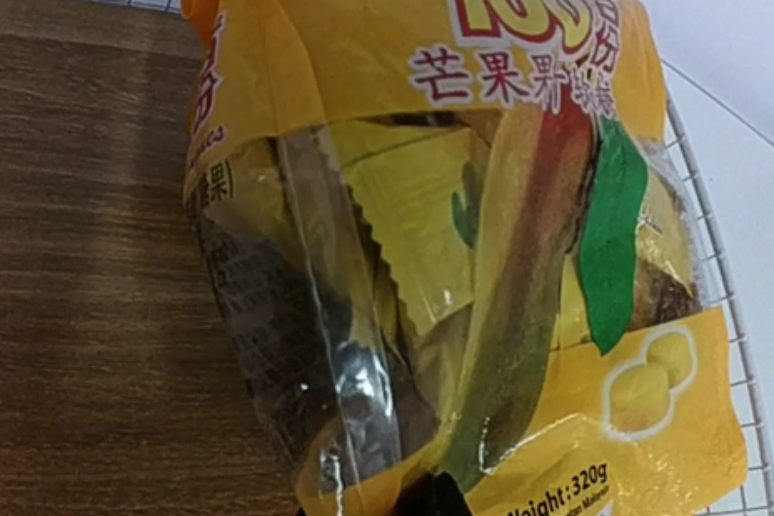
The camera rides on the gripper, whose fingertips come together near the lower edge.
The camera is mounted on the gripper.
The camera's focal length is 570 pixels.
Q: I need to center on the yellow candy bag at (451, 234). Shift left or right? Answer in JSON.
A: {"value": "right"}
